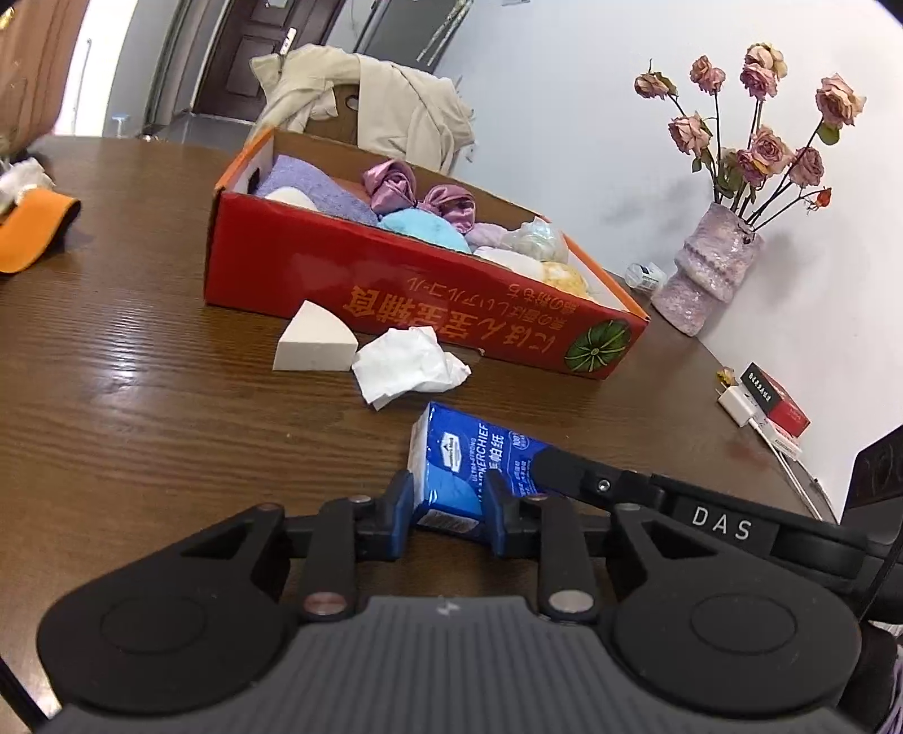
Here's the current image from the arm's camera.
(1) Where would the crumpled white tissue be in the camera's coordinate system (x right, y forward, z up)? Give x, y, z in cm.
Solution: -2.1, 21.9, 0.6
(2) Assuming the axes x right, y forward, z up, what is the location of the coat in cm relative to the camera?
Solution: -21.2, 84.8, 64.3
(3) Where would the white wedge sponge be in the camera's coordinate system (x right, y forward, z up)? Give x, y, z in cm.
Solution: -6.8, 20.3, 1.8
